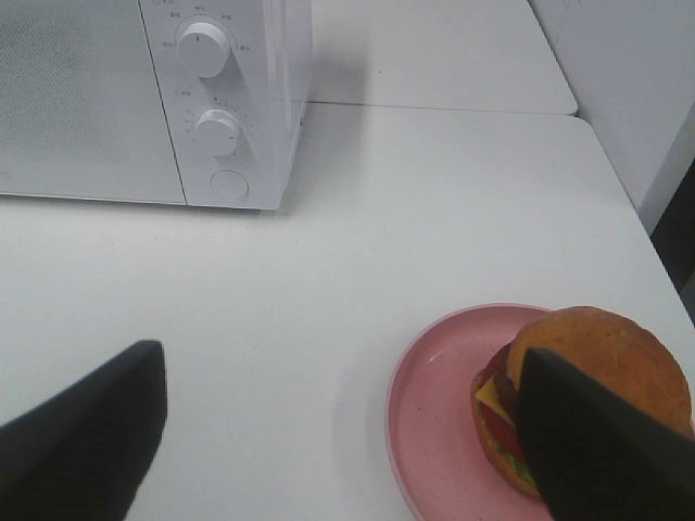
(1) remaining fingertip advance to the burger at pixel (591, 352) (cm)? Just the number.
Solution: 16.2
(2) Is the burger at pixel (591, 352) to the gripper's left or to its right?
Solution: right
